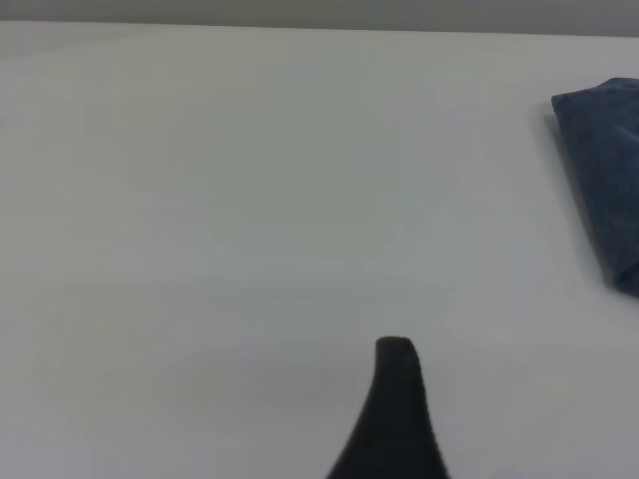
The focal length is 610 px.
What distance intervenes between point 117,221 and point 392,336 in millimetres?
253

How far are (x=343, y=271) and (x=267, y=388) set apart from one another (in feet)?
0.385

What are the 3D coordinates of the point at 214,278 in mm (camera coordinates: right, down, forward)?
(-90, 26, 494)

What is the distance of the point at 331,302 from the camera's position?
48.4cm

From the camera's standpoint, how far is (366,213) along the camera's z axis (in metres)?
0.540

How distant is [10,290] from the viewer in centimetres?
48.0

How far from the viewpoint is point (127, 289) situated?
0.485 metres

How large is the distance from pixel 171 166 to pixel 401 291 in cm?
24.3

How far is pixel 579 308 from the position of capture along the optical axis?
490 mm

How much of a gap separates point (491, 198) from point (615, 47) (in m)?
0.292

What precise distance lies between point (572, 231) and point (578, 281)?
0.176 feet

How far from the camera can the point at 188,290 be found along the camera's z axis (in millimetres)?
487

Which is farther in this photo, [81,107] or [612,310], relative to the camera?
[81,107]

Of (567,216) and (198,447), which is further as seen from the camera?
(567,216)

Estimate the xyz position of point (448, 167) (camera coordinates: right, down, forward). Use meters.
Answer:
(0.115, -0.076, 0.577)

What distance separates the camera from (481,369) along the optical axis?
456 millimetres

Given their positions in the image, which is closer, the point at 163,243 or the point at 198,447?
the point at 198,447

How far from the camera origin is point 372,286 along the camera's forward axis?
495mm

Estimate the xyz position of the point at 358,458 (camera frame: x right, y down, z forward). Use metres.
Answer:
(0.004, 0.029, 0.083)

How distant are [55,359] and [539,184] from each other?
43.4cm

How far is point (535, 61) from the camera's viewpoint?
2.222 ft
